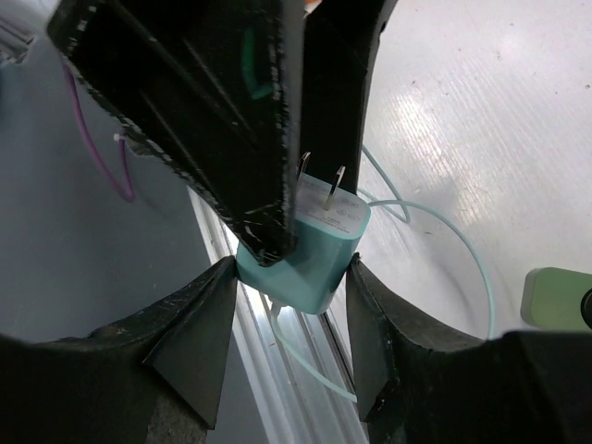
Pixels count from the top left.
Tell me the distance from the viewpoint to point column 312, row 122. Use millimetres. Format: JSON
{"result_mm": 160}
Could you tell me how far apart point column 368, row 176 and point column 430, row 64 really are in millimetres? Format: JSON
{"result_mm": 126}
Guess how far point column 519, row 18 is from the lens. Use millimetres. Format: JSON
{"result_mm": 333}
What's the depth to point column 430, row 64 in millimetres? Format: JSON
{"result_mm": 352}
